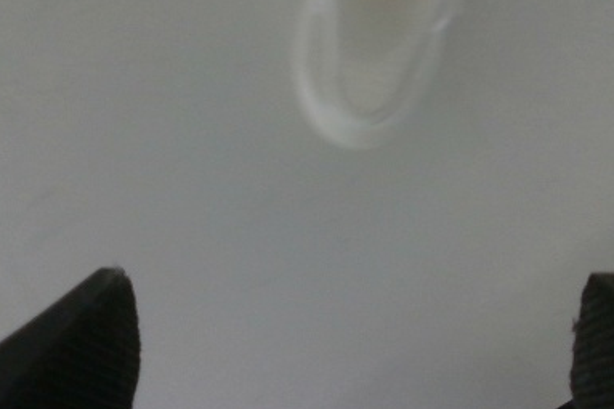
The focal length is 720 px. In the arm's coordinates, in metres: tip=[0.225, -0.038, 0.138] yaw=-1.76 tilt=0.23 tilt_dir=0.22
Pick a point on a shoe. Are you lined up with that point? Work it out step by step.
Shoe: pixel (377, 50)
Where the gripper would land: (376, 164)
Gap right in the image ~ 0.000 m
Gap up in the image ~ 0.040 m
Image right, in the arm's axes = (cos(yaw), sin(yaw)) = (cos(-1.76), sin(-1.76)) = (-0.188, -0.982)
Image up, in the arm's axes = (-sin(yaw), cos(yaw)) = (0.982, -0.188)
Move = gap right * image right + gap up * image up = 0.000 * (-0.188, -0.982) + 0.040 * (0.982, -0.188) = (0.039, -0.008) m
New position = tip + move = (0.225, -0.038) + (0.039, -0.008) = (0.264, -0.046) m
Distance to move = sqrt(0.039**2 + (-0.008)**2) = 0.040 m
Lined up (within 0.02 m)? 0.040 >= 0.02, so no
